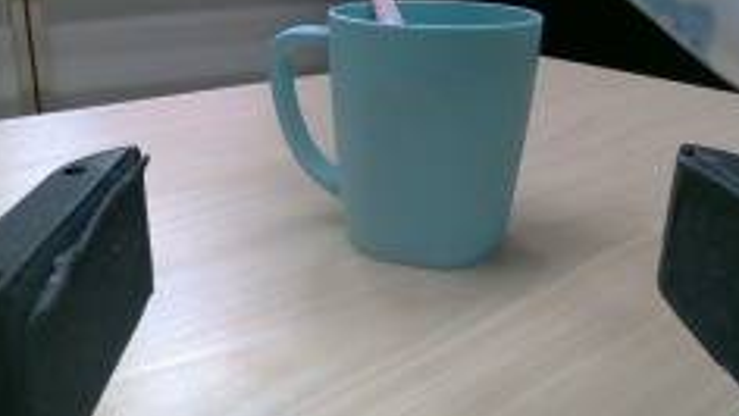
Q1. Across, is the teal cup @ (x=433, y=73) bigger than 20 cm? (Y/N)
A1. N.

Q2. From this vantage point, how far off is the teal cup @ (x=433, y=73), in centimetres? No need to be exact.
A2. About 25 cm.

